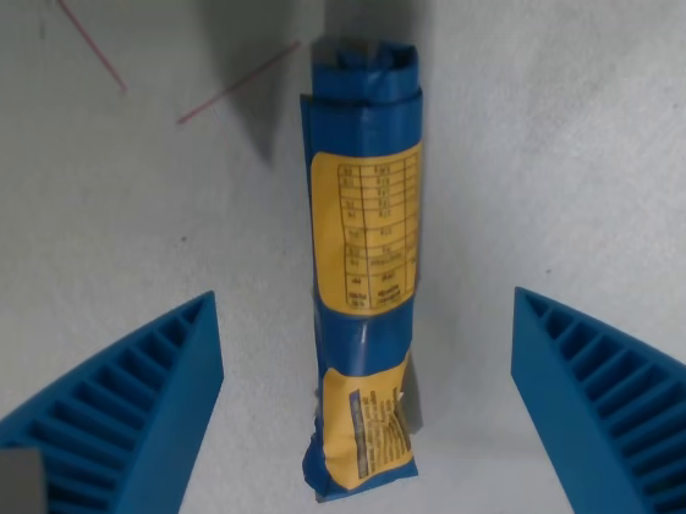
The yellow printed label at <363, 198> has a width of 3 cm.
